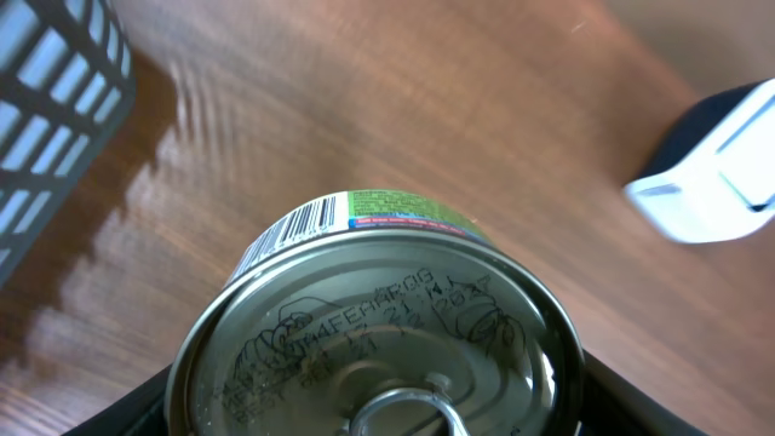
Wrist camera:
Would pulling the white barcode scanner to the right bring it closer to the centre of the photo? no
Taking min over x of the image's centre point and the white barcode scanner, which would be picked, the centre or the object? the centre
